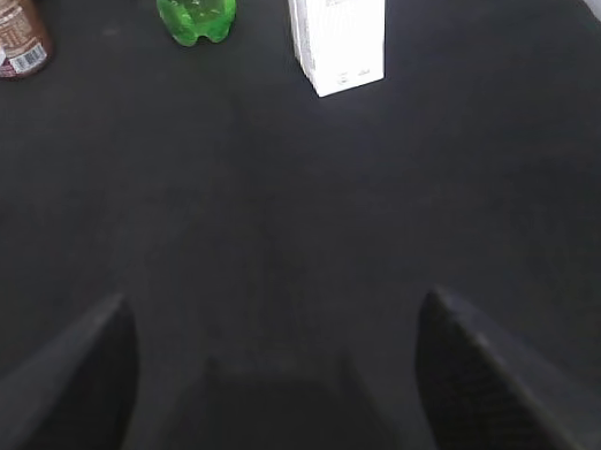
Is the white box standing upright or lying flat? Standing upright
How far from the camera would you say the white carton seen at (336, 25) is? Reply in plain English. 35.1 centimeters, roughly.
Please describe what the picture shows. The picture shows a dark surface with a brown container, the base of a green bottle and a white box partly visible along the top edge, and blurred dark gripper fingers at the bottom.
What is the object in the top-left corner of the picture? A brown container with a barcode label
